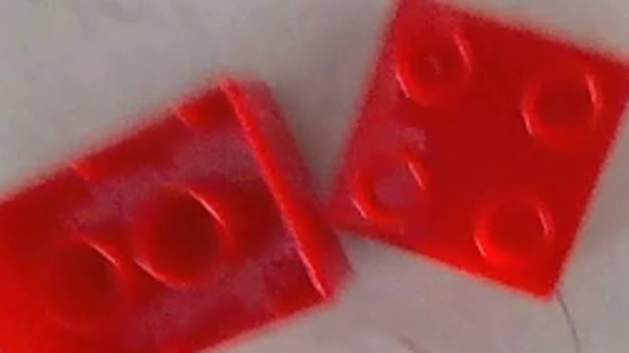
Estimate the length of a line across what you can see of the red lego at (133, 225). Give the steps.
True size ~ 3.0 cm
Edge pixels: (96, 150), (197, 352)
Size in pixels = sqrt((197 - 96)**2 + (352 - 150)**2) = 226 px
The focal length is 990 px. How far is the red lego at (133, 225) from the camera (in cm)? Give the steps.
Depth = focal length * true size / size in pixels = 990 * 3.0 / 226 = 13.1 cm
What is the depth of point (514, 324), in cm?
14.5
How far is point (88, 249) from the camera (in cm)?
13.3
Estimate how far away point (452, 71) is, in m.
0.120
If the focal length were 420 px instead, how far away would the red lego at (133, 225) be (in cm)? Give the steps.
Depth = focal length * true size / size in pixels = 420 * 3.0 / 226 = 5.6 cm
